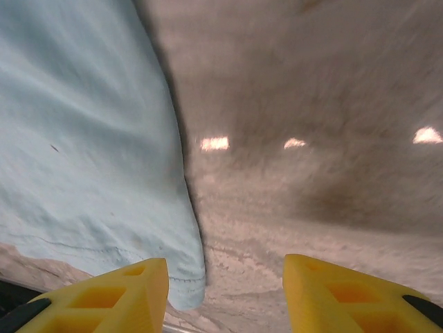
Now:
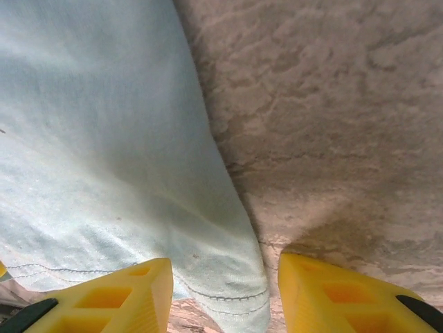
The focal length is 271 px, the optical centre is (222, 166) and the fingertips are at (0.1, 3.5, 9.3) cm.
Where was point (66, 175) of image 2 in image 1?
[85, 181]
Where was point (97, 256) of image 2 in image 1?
[88, 237]
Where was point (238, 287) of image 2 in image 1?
[184, 272]
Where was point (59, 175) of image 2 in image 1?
[80, 179]
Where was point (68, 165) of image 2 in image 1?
[91, 176]
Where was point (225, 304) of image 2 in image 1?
[174, 283]
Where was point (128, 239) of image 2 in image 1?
[114, 229]
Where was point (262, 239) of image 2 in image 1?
[207, 243]
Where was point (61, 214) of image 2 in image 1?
[70, 203]
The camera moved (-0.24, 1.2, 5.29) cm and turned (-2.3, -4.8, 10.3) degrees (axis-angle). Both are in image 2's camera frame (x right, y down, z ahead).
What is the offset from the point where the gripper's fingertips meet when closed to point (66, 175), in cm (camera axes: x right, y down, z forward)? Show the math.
In image 1: (85, 181)
Lens distortion: small
With the camera's turn undone = (85, 181) rotated by (2.3, 4.8, -10.3) degrees = (116, 191)
Disparity in x = 116 - 66 = 50 px
Pixels from centre = 116 - 222 = -106 px
Depth = (focal length * move right - pixels from centre * move ahead) / disparity = (271 * (-0.24) - (-106) * 5.29) / 50 = (-65.04 - (-560.74)) / 50 = 495.7 / 50 = 9.9 cm
Right of the camera = (x - centre x) * depth / focal length = (66 - 222) * 9.9 / 271 = -5.7 cm
Down from the camera = (y - centre y) * depth / focal length = (175 - 166) * 9.9 / 271 = 0.3 cm
From the fingertips = (right, down, depth) - fingertips = (-5.7, 0.3, 9.9) - (0.1, 3.5, 9.3) = (-5.8, -3.2, 0.6) cm
Is that point where the fingertips would close? no
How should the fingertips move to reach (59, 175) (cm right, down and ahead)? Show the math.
In image 1: (80, 179)
Lens distortion: small
With the camera's turn undone = (80, 179) rotated by (2.3, 4.8, -10.3) degrees = (111, 190)
Disparity in x = 111 - 59 = 52 px
Pixels from centre = 111 - 222 = -111 px
Depth = (focal length * move right - pixels from centre * move ahead) / disparity = (271 * (-0.24) - (-111) * 5.29) / 52 = (-65.04 - (-587.19)) / 52 = 522.15 / 52 = 10.0 cm
Right of the camera = (x - centre x) * depth / focal length = (59 - 222) * 10.0 / 271 = -6.0 cm
Down from the camera = (y - centre y) * depth / focal length = (175 - 166) * 10.0 / 271 = 0.3 cm
From the fingertips = (right, down, depth) - fingertips = (-6.0, 0.3, 10.0) - (0.1, 3.5, 9.3) = (-6.1, -3.2, 0.7) cm
Is that point where the fingertips would close? no
